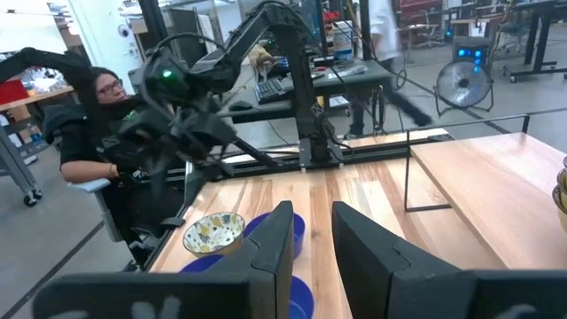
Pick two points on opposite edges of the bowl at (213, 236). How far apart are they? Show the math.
True size ≈ 11.3 cm
Edges: (184, 236), (243, 232)
Size in pixels = sqrt((243 - 184)^2 + (236 - 232)^2) = 59 px
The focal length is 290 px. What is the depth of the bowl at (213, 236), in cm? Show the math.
Distance from the camera = focal length * true size / size in pixels = 290 * 11.3 / 59 = 55.5 cm
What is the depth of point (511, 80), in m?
3.865
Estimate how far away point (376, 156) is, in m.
0.804
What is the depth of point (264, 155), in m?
0.849
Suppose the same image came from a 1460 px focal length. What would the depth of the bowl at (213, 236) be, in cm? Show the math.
Distance from the camera = focal length * true size / size in pixels = 1460 * 11.3 / 59 = 279.6 cm
